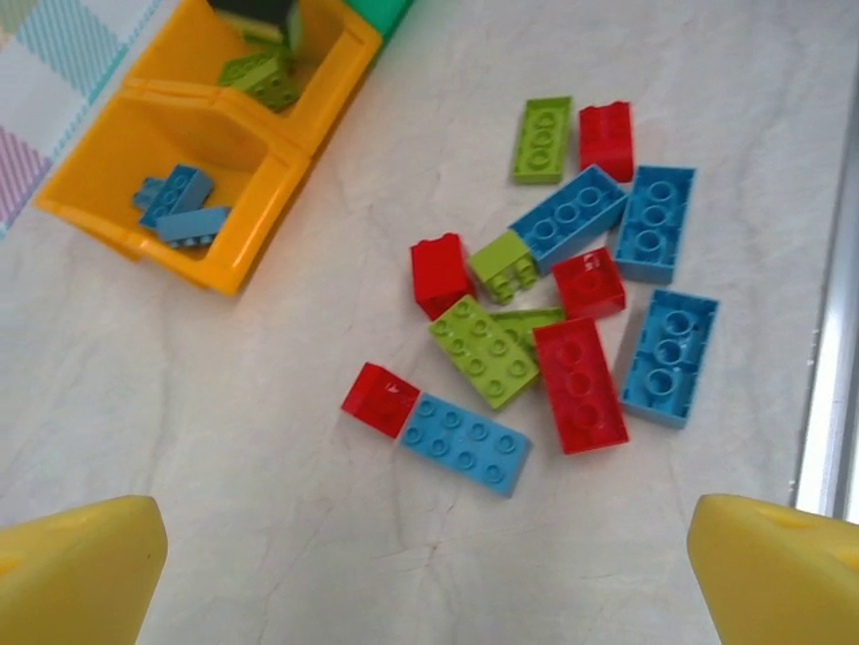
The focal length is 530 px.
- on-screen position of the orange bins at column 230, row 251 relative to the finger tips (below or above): above
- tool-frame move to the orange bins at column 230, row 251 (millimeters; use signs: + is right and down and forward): -133, 43, 283
